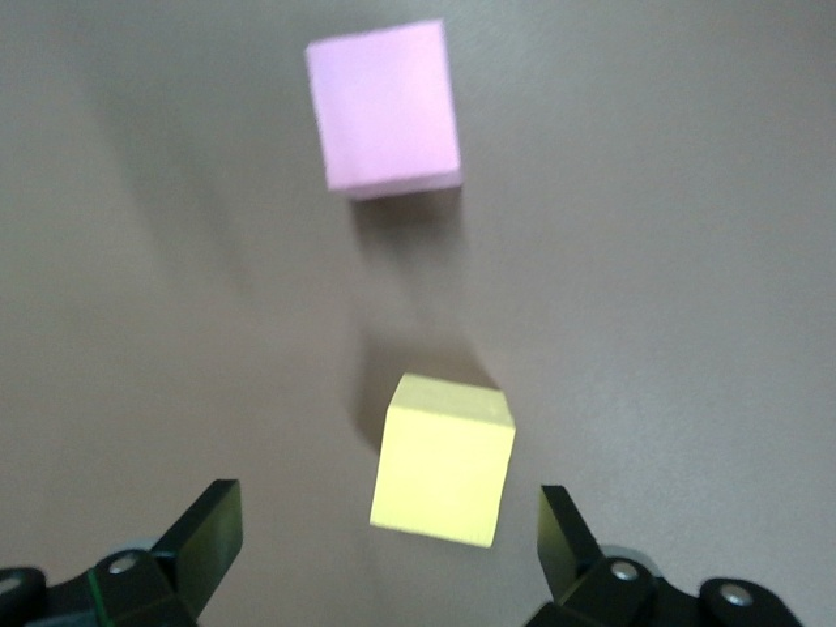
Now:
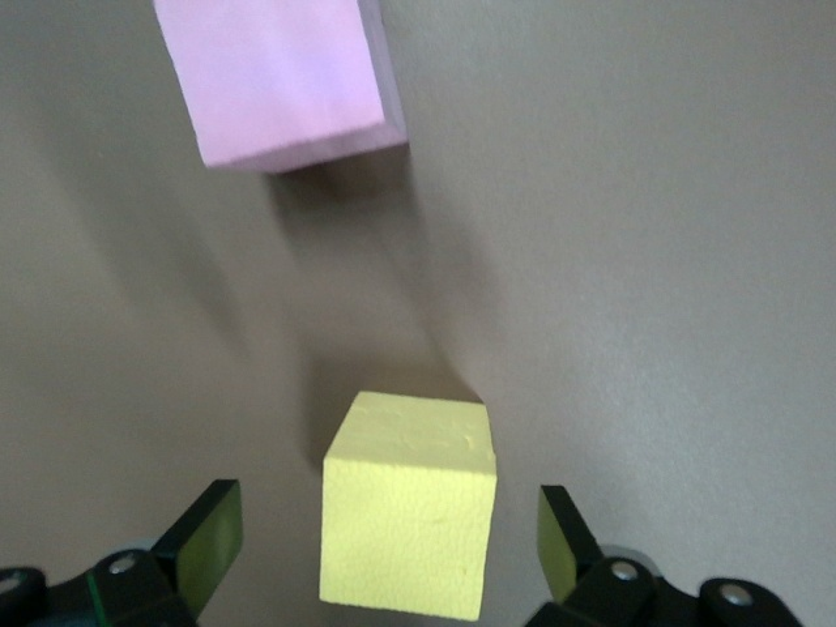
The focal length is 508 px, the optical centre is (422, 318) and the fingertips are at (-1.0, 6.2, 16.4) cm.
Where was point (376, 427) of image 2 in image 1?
[422, 396]
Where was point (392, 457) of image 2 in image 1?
[437, 411]
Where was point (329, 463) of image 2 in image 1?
[392, 409]
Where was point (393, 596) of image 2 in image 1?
[428, 521]
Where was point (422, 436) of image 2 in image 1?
[457, 404]
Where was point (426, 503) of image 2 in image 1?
[460, 447]
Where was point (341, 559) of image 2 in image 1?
[391, 489]
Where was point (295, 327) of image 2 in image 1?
[359, 321]
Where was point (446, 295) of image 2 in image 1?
[478, 304]
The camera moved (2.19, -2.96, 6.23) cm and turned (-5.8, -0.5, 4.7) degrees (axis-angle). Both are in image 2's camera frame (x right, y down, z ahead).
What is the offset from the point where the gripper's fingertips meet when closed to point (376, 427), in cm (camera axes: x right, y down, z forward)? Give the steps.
Same point in image 1: (422, 396)
Lens distortion: small
Without the rotation = (422, 396) rotated by (5.8, 0.5, -4.7) degrees = (431, 344)
Disparity in y = 344 - 427 = -83 px
Pixels from centre = 344 - 318 = 26 px
Depth = (focal length * move down - pixels from centre * move ahead) / disparity = (508 * (-2.96) - 26 * 6.23) / (-83) = (-1503.68 - 161.98) / (-83) = -1665.66 / (-83) = 20.1 cm
Right of the camera = (x - centre x) * depth / focal length = (376 - 422) * 20.1 / 508 = -1.8 cm
Down from the camera = (y - centre y) * depth / focal length = (427 - 318) * 20.1 / 508 = 4.3 cm
Offset = (right, down, depth) - fingertips = (-1.8, 4.3, 20.1) - (-1.0, 6.2, 16.4) = (-0.8, -1.9, 3.7) cm
Between the fingers? no
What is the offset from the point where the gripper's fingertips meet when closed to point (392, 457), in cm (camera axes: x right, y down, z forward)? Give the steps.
Same point in image 1: (437, 411)
Lens distortion: small
Without the rotation = (437, 411) rotated by (5.8, 0.5, -4.7) degrees = (447, 357)
Disparity in y = 357 - 457 = -100 px
Pixels from centre = 357 - 318 = 39 px
Depth = (focal length * move down - pixels from centre * move ahead) / disparity = (508 * (-2.96) - 39 * 6.23) / (-100) = (-1503.68 - 242.97) / (-100) = -1746.65 / (-100) = 17.5 cm
Right of the camera = (x - centre x) * depth / focal length = (392 - 422) * 17.5 / 508 = -1.0 cm
Down from the camera = (y - centre y) * depth / focal length = (457 - 318) * 17.5 / 508 = 4.8 cm
Offset = (right, down, depth) - fingertips = (-1.0, 4.8, 17.5) - (-1.0, 6.2, 16.4) = (0.0, -1.4, 1.1) cm
Between the fingers? maybe
